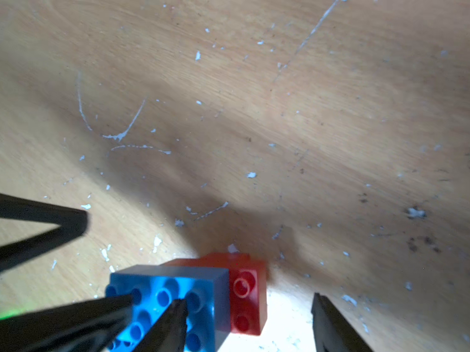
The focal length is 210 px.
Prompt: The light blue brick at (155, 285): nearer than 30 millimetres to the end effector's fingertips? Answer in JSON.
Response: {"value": false}

